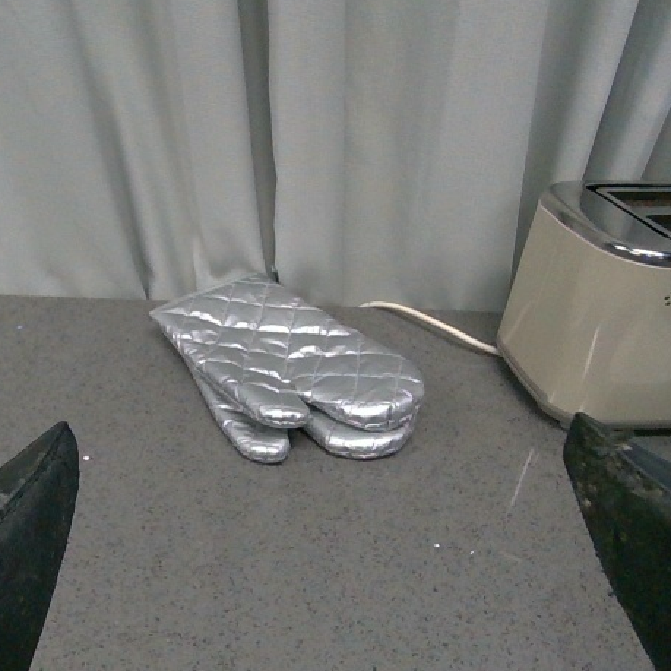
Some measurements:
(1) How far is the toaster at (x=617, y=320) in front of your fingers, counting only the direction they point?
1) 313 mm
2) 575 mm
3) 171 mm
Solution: 1)
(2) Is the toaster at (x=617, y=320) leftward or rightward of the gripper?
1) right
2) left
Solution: 1)
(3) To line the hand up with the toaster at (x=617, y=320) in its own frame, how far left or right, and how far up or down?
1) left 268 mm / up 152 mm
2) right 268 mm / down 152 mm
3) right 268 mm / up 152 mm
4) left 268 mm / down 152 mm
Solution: 2)
